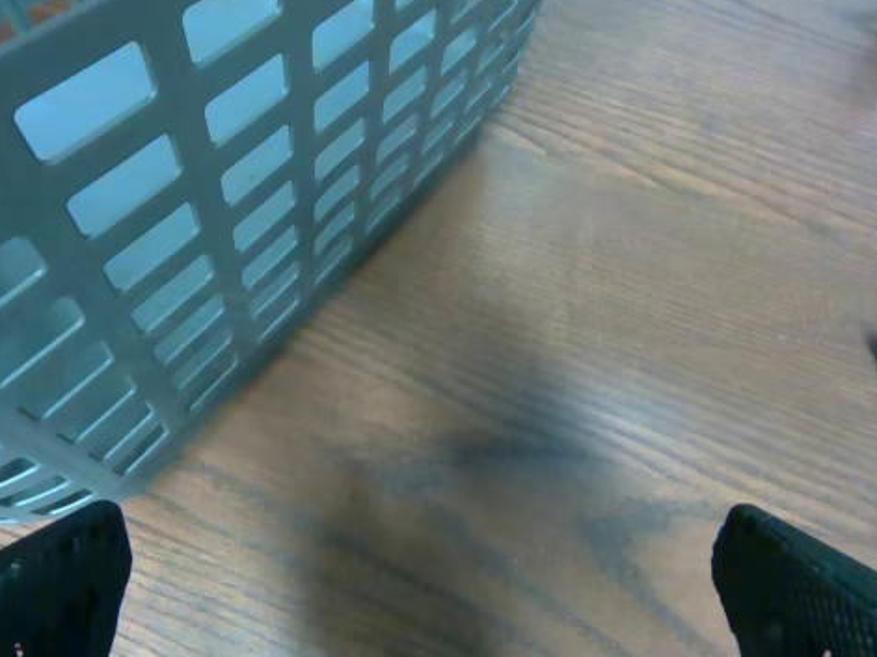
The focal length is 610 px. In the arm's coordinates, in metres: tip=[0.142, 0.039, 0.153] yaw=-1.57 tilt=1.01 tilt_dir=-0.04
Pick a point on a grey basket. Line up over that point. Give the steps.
Grey basket: pixel (30, 192)
Where the gripper would land: (384, 627)
Gap right in the image ≈ -0.070 m
Gap up in the image ≈ 0.055 m
Image right, in the arm's axes = (cos(yaw), sin(yaw)) = (cos(-1.57), sin(-1.57)) = (0.001, -1.000)
Image up, in the arm's axes = (-sin(yaw), cos(yaw)) = (1.000, 0.001)
Move = gap right × image right + gap up × image up = -0.070 × (0.001, -1.000) + 0.055 × (1.000, 0.001) = (0.055, 0.070) m
Target = tip + move = (0.142, 0.039) + (0.055, 0.070) = (0.197, 0.109) m
Length of the move = √(0.055² + 0.070²) = 0.089 m
Already lined up (within 0.02 m)? 0.089 ≥ 0.02, so no
